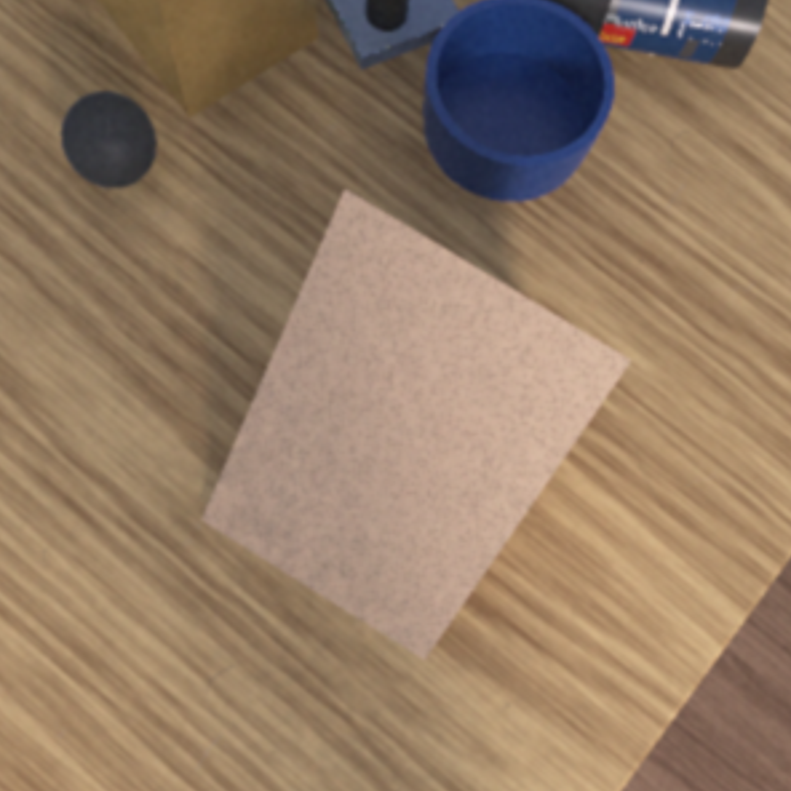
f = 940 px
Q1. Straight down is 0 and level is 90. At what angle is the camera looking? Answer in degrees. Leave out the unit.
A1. 17

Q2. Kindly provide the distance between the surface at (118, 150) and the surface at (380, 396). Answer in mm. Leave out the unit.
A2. 172

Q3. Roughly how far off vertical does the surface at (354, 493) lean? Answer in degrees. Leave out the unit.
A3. 45

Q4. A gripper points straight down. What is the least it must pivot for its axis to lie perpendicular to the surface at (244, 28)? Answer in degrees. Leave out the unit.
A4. 90

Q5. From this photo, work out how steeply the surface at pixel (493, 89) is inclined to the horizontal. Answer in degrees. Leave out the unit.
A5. 0

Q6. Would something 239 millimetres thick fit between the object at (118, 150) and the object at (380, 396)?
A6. no

